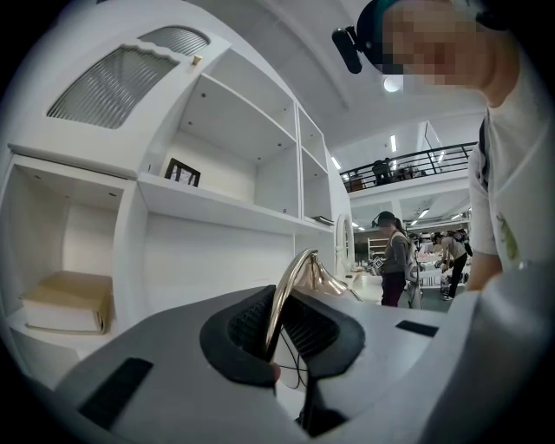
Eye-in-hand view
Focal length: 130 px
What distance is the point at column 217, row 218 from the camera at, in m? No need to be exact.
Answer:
Looks like 0.37 m.
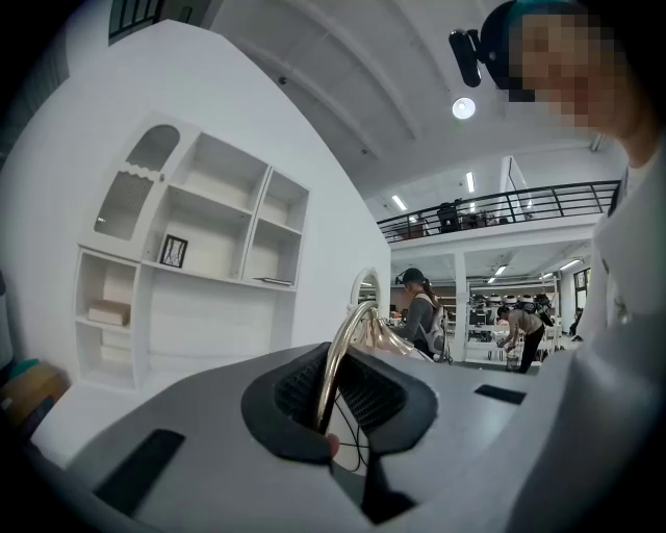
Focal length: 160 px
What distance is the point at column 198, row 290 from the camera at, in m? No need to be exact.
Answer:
Looks like 0.67 m.
